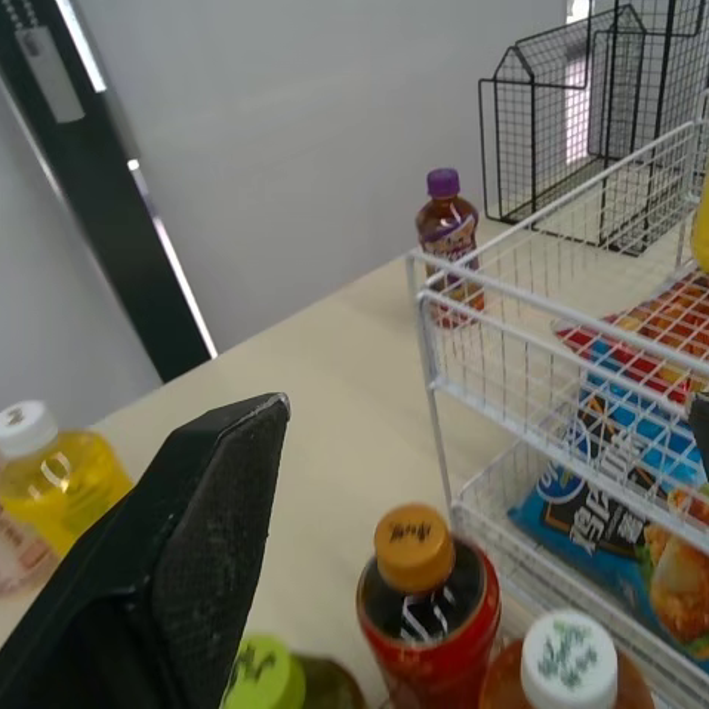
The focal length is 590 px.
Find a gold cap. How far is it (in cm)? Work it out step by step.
Pixel: (415, 552)
Opposite edges: (405, 505), (422, 590)
Apparent size = √((422 − 405)² + (590 − 505)²) = 87 px
Real size ≈ 3.3 cm
Depth = focal length × real size ÷ apparent size = 590 × 3.3 ÷ 87 = 22.4 cm
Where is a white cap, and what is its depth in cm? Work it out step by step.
Pixel: (570, 656)
Opposite edges: (523, 659), (616, 659)
Apparent size = 616 − 523 = 93 px
Real size ≈ 2.9 cm
Depth = focal length × real size ÷ apparent size = 590 × 2.9 ÷ 93 = 18.4 cm
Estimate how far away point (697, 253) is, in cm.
32.5
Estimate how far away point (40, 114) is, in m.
0.59
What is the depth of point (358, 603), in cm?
24.7
